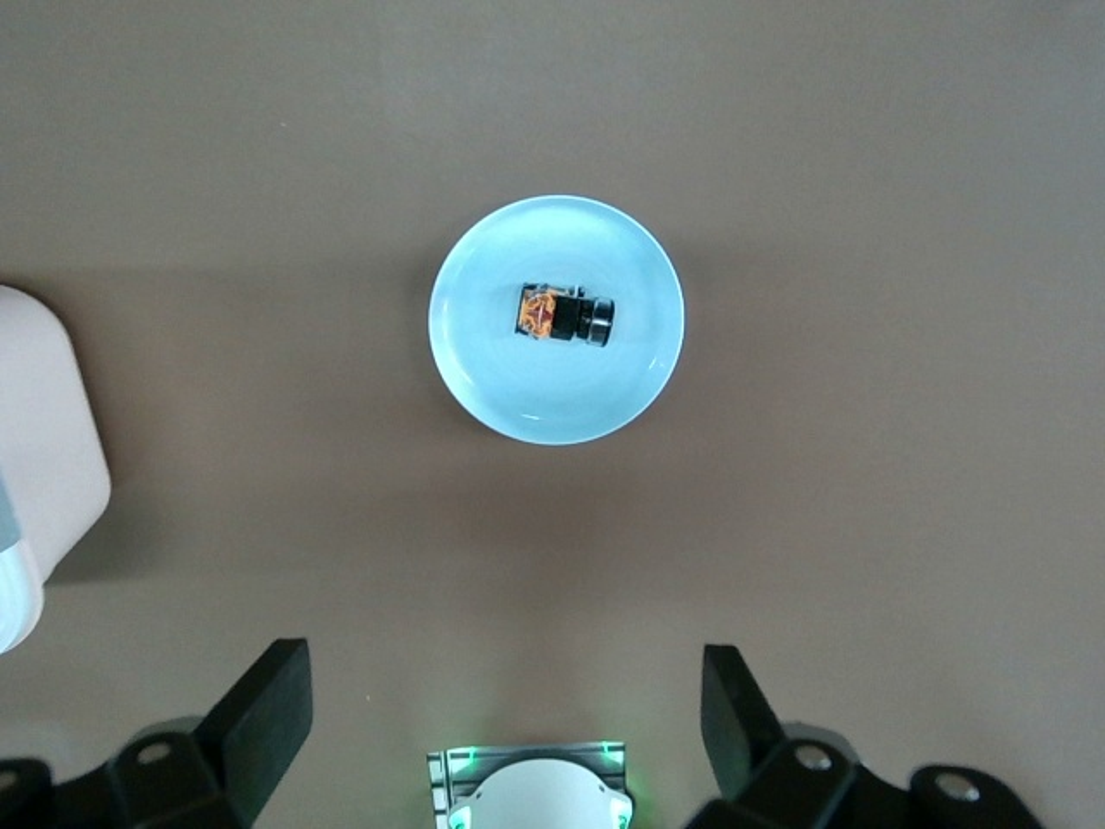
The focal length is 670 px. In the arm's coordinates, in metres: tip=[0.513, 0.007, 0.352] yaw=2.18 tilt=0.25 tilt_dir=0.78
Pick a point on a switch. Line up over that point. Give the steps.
Switch: at (561, 316)
Going straight down, the gripper lands at: (515, 329)
Gap right in the image ≈ 0.033 m
Gap up in the image ≈ 0.014 m
Image right, in the arm's axes = (cos(yaw), sin(yaw)) = (cos(2.18), sin(2.18)) = (-0.572, 0.820)
Image up, in the arm's axes = (-sin(yaw), cos(yaw)) = (-0.820, -0.572)
Move = gap right × image right + gap up × image up = 0.033 × (-0.572, 0.820) + 0.014 × (-0.820, -0.572) = (-0.030, 0.019) m
New position = tip + move = (0.513, 0.007) + (-0.030, 0.019) = (0.483, 0.026) m
Distance to move = √((-0.030)² + 0.019²) = 0.036 m
Lined up to begin with (within 0.02 m)? 0.036 ≥ 0.02, so no
